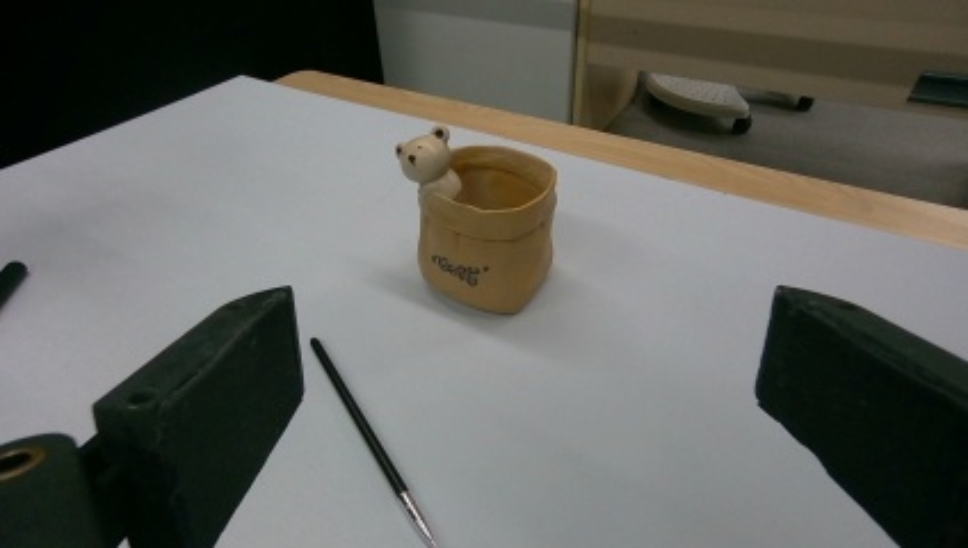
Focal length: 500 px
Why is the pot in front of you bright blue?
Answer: The pot isn't bright blue; it's a tan or light brown colour.
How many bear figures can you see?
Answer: Just one.
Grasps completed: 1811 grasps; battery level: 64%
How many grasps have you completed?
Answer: I have completed 1811 grasps.
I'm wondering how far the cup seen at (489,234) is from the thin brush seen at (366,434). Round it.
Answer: Between the thin brush seen at (366,434) and the cup seen at (489,234), the distance is 12 cm.
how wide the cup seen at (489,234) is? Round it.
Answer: To fit around the cup seen at (489,234), the fingers should spread 7 cm.
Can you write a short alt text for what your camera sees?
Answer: A tan pot decorated with a small bear stands on a white tabletop near a slim black-handled brush, between two dark gripper fingers.
